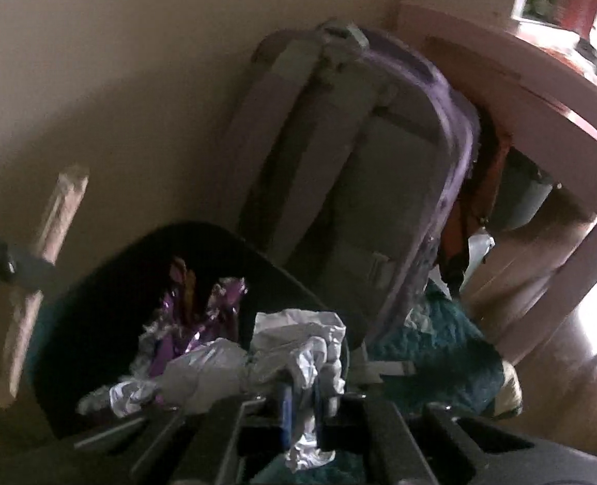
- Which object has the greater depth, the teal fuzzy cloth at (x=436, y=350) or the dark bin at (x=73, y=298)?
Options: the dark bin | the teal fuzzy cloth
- the teal fuzzy cloth
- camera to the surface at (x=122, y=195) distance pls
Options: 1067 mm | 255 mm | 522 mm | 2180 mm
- 522 mm
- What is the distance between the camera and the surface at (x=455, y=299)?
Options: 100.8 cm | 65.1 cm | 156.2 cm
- 65.1 cm
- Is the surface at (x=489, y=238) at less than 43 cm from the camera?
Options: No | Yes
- No
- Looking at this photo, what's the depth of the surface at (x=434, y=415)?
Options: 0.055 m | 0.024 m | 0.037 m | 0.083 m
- 0.083 m
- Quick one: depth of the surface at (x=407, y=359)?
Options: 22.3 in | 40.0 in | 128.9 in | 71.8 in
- 22.3 in
